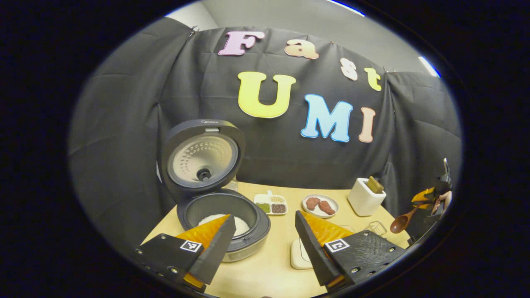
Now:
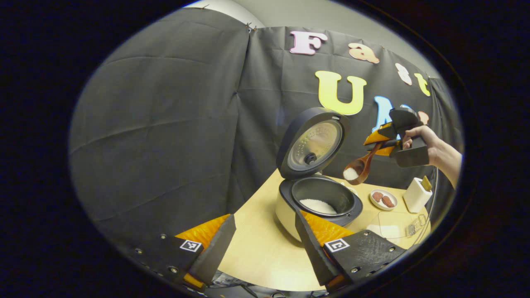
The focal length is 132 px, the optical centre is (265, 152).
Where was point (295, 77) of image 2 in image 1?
[215, 81]
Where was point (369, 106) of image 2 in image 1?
[298, 106]
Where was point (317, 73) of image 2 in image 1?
[240, 74]
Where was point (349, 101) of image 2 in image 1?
[272, 102]
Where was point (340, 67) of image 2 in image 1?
[268, 66]
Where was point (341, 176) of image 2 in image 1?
[271, 183]
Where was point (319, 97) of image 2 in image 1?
[238, 100]
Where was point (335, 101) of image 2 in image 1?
[256, 103]
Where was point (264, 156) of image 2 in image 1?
hidden
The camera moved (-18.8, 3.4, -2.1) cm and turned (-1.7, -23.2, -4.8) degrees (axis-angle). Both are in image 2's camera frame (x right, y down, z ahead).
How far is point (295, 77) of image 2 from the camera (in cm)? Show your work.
Same point in image 1: (215, 81)
Lens distortion: too large to triangulate
Depth: about 76.2 cm
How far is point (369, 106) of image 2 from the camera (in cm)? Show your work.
Same point in image 1: (298, 106)
Lens distortion: too large to triangulate
Depth: about 63.4 cm
